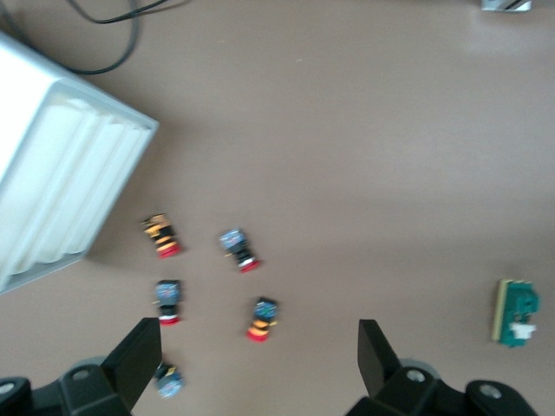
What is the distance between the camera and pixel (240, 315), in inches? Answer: 24.9
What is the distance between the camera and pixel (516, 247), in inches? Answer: 25.0
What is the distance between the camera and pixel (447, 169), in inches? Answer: 24.2
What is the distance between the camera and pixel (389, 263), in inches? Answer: 24.8
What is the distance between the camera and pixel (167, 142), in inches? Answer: 23.4
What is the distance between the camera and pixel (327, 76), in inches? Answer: 23.3
